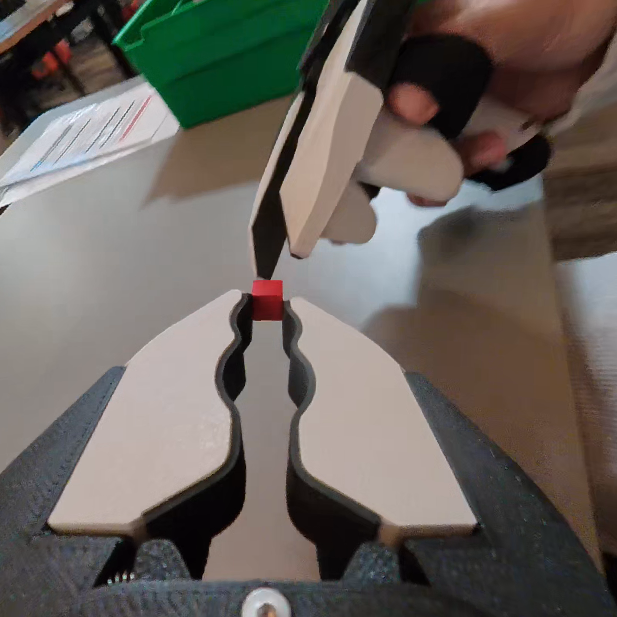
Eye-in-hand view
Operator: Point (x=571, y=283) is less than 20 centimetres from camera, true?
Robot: no
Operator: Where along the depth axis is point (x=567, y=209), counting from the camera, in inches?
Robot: 46.4 inches
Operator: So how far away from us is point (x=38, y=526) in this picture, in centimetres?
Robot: 5.9 centimetres
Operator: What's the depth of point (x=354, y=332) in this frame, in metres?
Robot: 0.108 metres
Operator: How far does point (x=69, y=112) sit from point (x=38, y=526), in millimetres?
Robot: 816 millimetres
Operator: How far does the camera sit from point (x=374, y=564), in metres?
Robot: 0.057 metres
